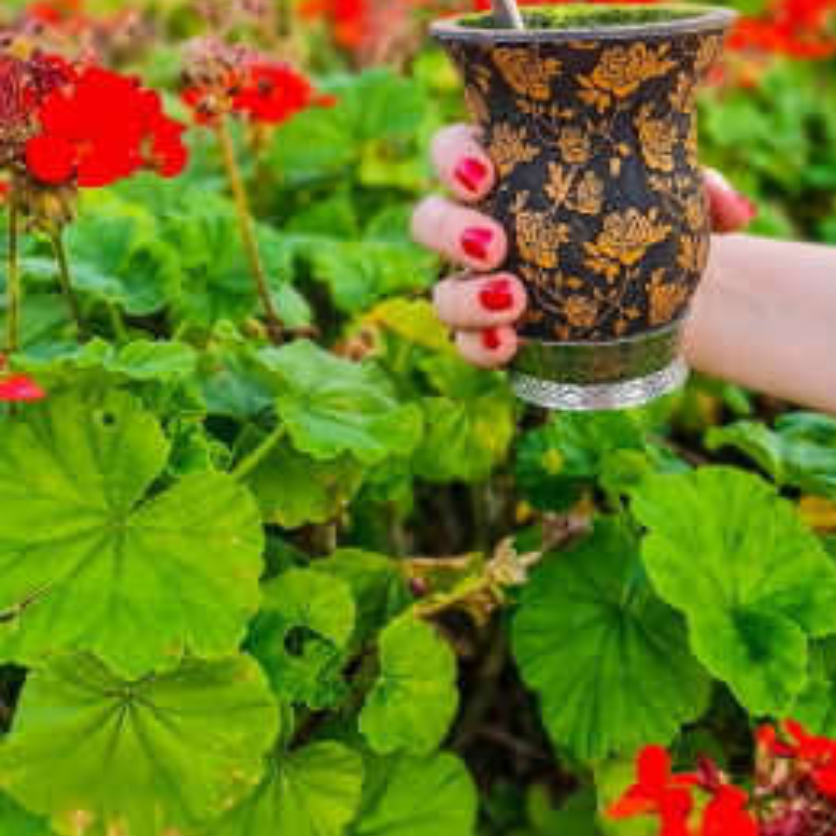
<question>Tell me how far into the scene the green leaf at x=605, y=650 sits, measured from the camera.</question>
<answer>Close to 0.658 m.</answer>
